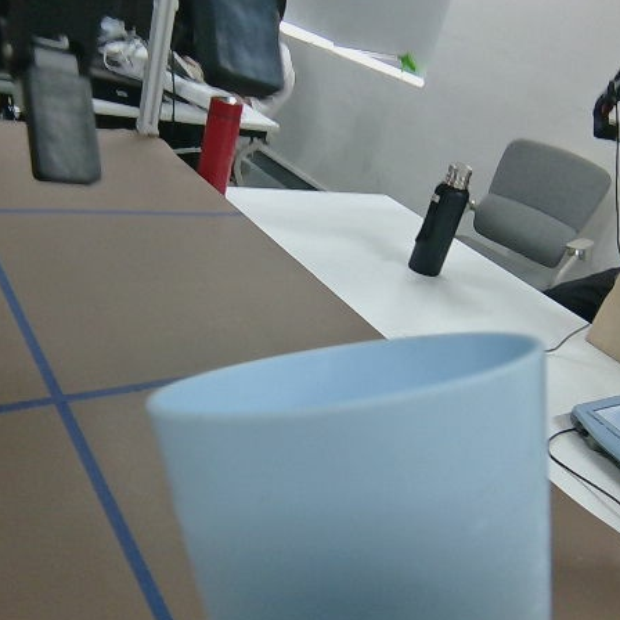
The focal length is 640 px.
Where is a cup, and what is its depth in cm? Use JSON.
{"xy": [360, 486], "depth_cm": 10.9}
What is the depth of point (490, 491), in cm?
11.6
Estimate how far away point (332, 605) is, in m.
0.115
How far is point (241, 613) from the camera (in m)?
0.122
